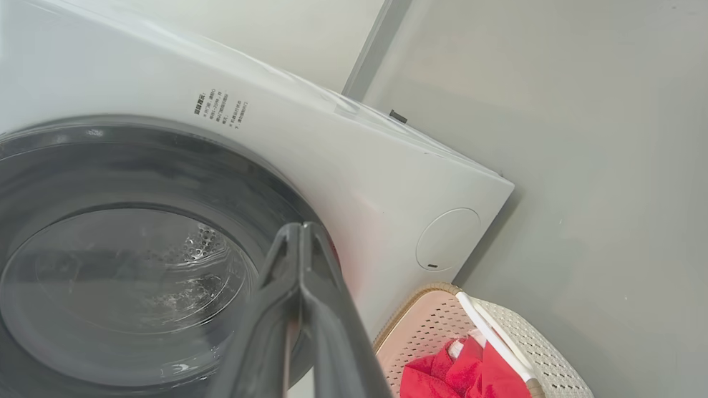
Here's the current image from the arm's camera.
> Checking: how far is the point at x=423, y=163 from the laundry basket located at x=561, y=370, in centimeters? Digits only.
29.1
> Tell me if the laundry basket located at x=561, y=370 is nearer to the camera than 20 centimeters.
No.
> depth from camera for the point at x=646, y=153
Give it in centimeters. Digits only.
44.4
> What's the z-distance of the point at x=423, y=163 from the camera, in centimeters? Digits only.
47.6
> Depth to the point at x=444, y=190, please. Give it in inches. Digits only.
19.9
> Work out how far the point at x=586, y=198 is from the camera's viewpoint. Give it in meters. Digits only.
0.487
